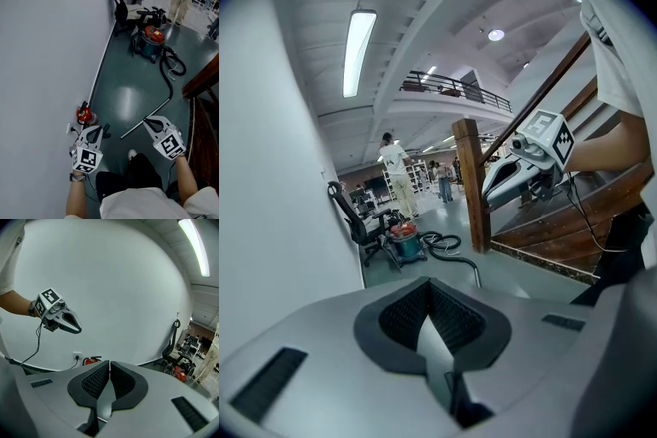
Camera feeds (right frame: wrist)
Find the distance between point 403,133 and the camera.
A. 4.01 metres
B. 5.68 metres
Answer: A.
Is point 470,178 in excess of 0.5 metres from the lens?
A. Yes
B. No
Answer: A.
Depth to the office chair at 352,225, please.
A. 0.68 metres
B. 0.34 metres
C. 1.37 metres
Answer: C.
For this image, determine the depth of point 450,219.
A. 3.48 metres
B. 2.47 metres
Answer: B.
Depth estimate for point 435,216, please.
A. 2.80 metres
B. 1.72 metres
Answer: A.
